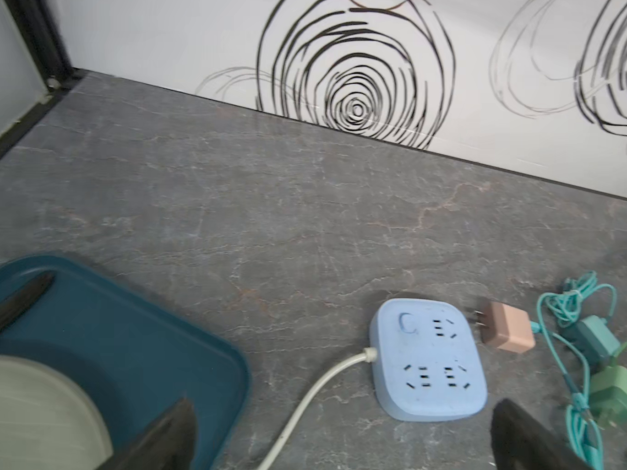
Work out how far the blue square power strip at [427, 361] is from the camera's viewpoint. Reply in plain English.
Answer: Approximately 26.1 centimetres.
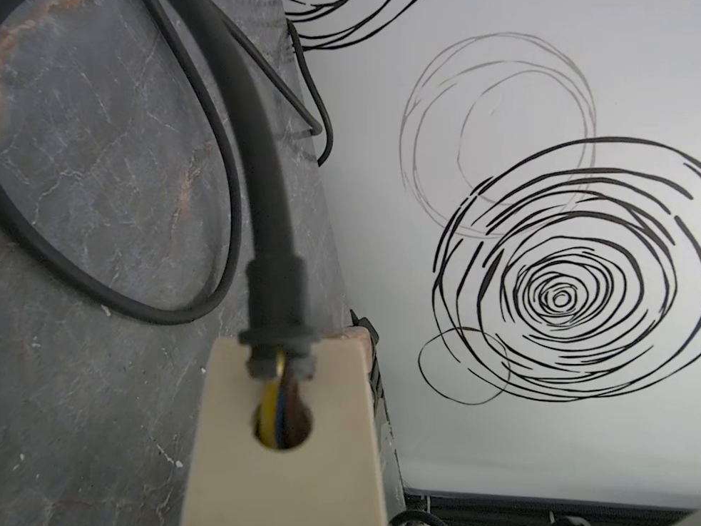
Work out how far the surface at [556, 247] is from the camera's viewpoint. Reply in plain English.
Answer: Approximately 57.2 centimetres.
